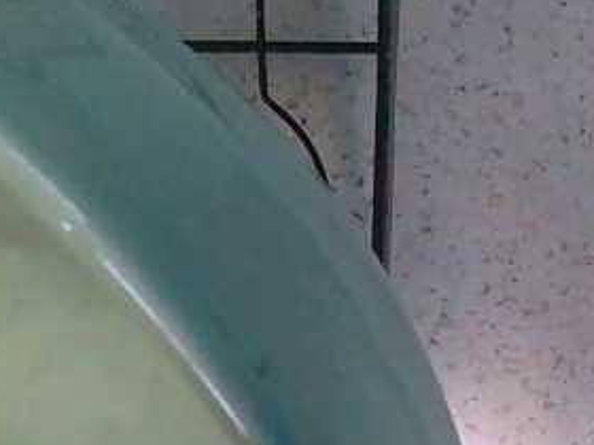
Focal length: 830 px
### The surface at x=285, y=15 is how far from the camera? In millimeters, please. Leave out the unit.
248

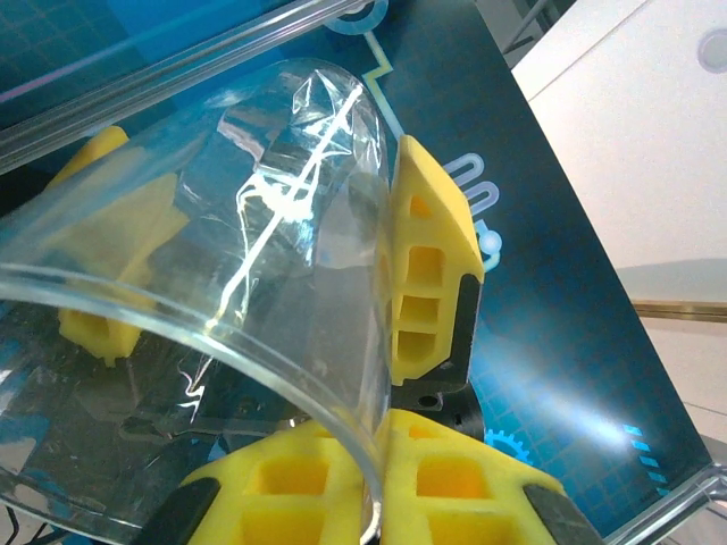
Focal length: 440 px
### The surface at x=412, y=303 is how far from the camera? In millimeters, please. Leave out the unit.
117

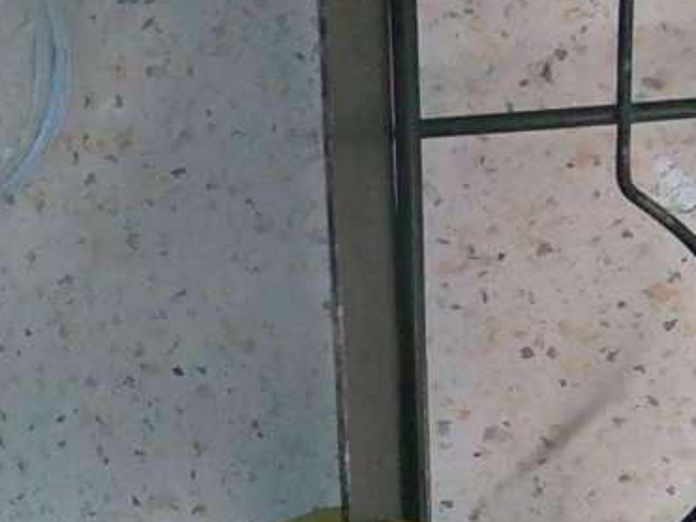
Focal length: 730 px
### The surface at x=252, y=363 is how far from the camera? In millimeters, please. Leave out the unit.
148

